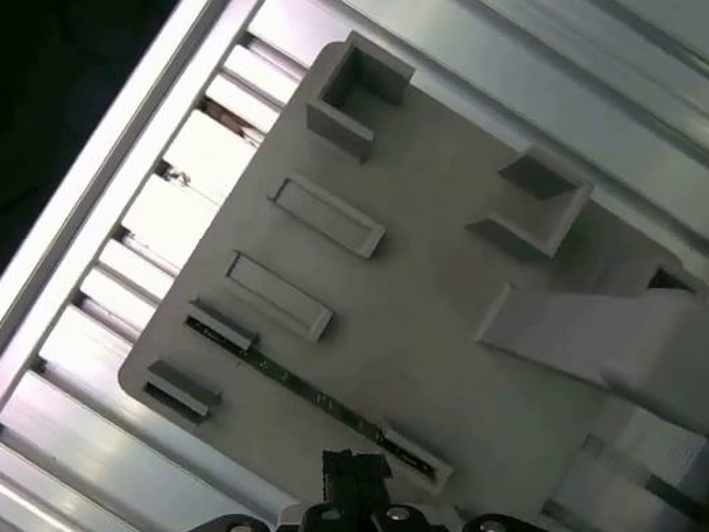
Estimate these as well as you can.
Let me know whether the grey fixture tray seen at (431, 288) is farther from the camera than 200 millimetres.
A) Yes B) No
Answer:
A
What depth does the camera see the spot at (649, 486) at?
A) 154 millimetres B) 288 millimetres
Answer:
B
What's the range from the camera to the spot at (379, 340)?
A) 77 millimetres B) 144 millimetres C) 271 millimetres
Answer:
C
